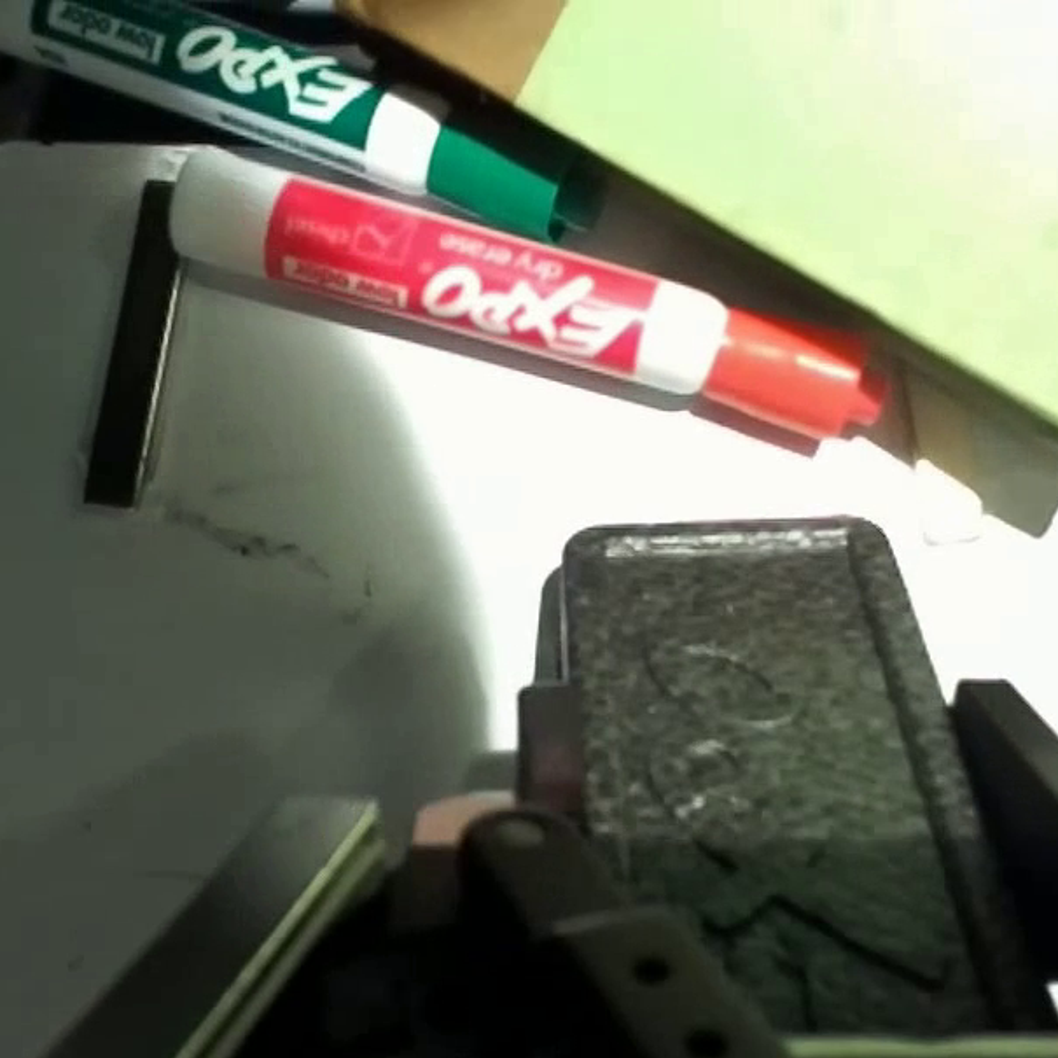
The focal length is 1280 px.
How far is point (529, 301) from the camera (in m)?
0.206
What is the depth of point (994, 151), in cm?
18.1
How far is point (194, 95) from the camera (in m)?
0.210
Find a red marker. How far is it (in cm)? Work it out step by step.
Pixel: (277, 224)
Edges: (174, 196), (881, 401)
Size in the image = sqrt((881 - 174)^2 + (401 - 196)^2) = 736 px
Real size: about 12.1 cm
Depth = focal length * real size / size in the image = 1280 * 12.1 / 736 = 21.0 cm
